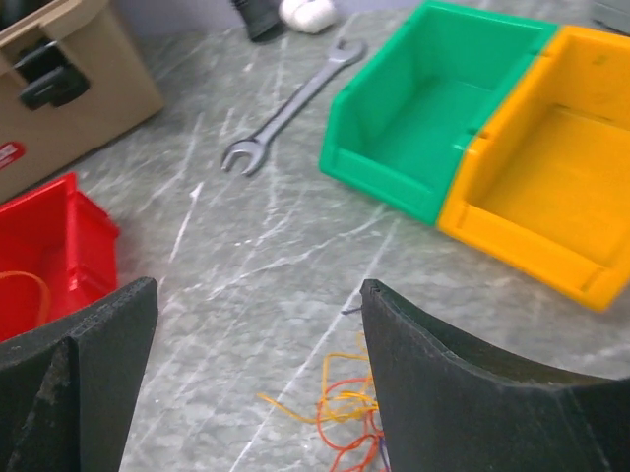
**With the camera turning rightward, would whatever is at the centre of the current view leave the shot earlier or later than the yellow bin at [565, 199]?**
earlier

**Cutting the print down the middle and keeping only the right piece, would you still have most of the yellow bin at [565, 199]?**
yes

